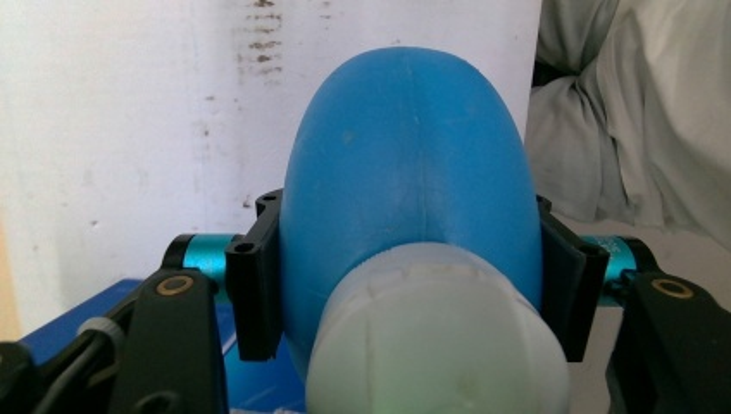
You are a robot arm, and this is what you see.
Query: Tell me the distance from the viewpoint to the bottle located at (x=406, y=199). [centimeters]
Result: Roughly 8.0 centimeters.
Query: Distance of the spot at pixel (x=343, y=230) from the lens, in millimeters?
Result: Roughly 81 millimeters.
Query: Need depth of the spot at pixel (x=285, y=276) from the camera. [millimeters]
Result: Roughly 89 millimeters.
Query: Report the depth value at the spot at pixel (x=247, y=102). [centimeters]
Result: Roughly 34.0 centimeters.
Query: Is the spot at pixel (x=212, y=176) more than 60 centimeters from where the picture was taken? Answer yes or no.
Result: No.
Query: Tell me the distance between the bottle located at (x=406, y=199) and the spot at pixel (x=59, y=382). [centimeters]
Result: Roughly 6.9 centimeters.
